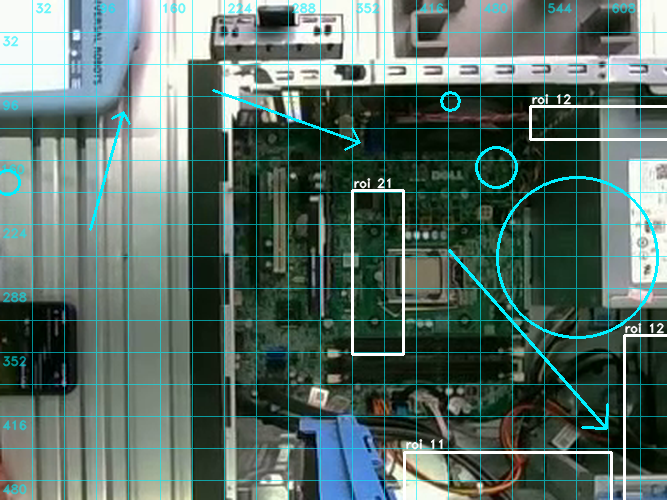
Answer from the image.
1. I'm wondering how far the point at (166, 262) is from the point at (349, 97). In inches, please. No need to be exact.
9 in
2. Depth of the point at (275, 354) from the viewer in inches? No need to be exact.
22 in
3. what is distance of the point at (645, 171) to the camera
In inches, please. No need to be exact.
17 in
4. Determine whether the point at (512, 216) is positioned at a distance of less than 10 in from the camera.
No
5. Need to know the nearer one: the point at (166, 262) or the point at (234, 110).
The point at (234, 110)
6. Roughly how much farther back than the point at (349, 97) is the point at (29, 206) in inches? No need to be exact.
5 in
